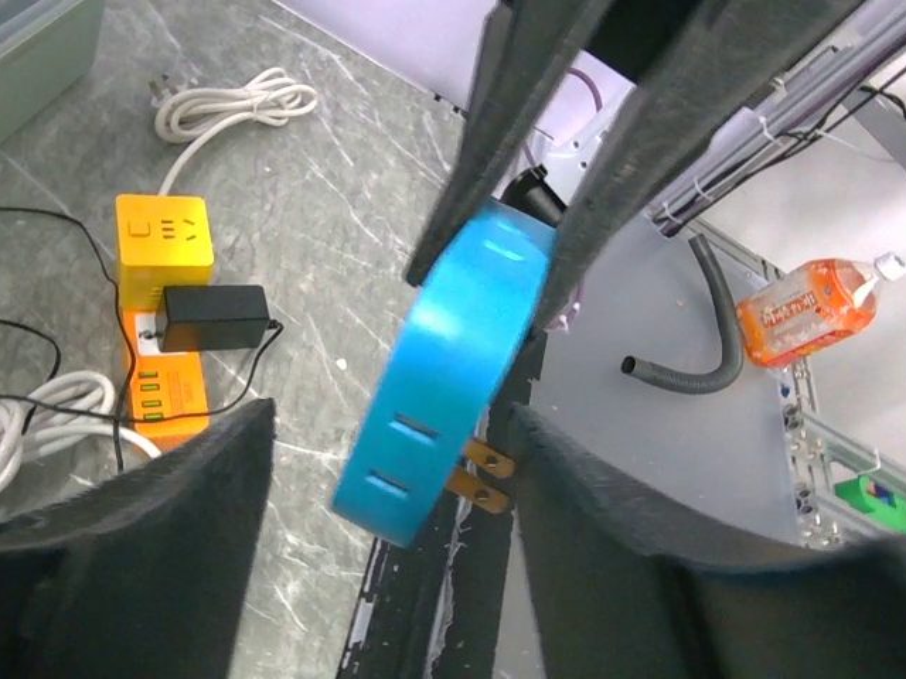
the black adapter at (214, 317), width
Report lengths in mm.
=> I'd put it at 48 mm.
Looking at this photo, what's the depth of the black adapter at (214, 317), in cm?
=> Maybe 41.9 cm.
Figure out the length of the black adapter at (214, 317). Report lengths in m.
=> It's about 0.076 m long.
